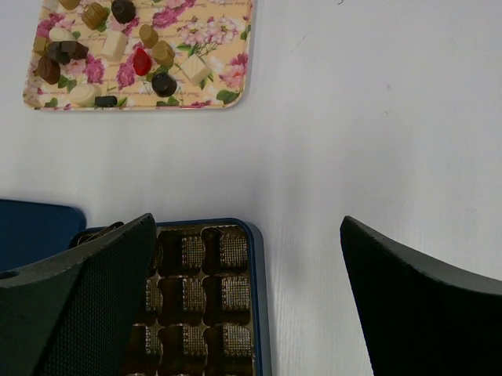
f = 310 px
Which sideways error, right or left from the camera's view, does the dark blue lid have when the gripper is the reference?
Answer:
left
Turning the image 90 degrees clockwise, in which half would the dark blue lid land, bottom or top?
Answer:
top
